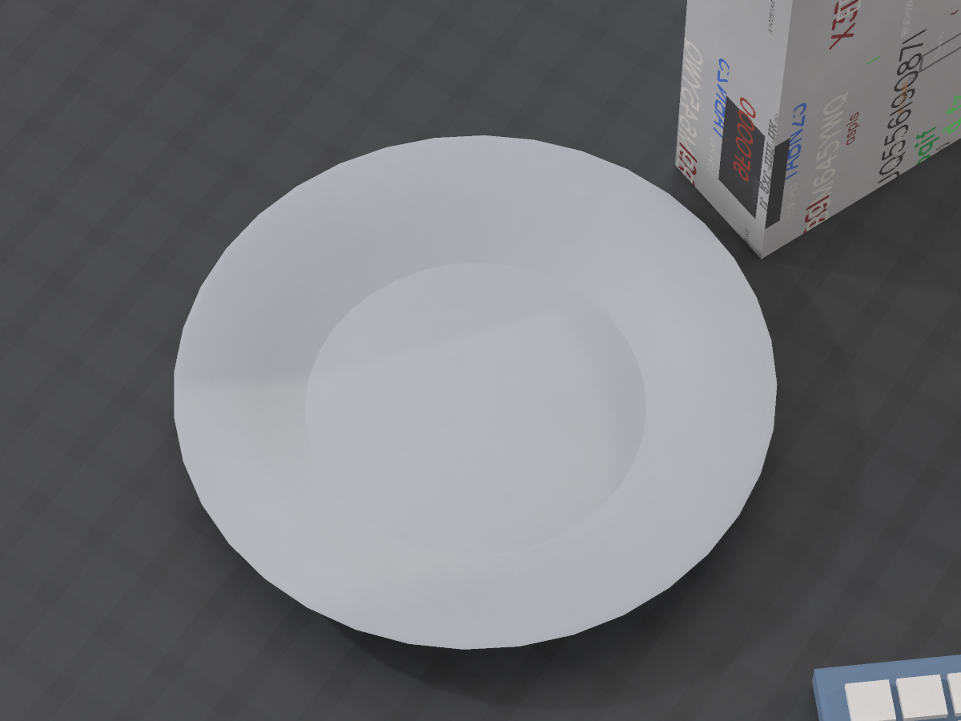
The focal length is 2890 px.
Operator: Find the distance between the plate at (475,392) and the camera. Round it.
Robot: Approximately 114 cm
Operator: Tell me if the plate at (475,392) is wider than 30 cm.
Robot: No
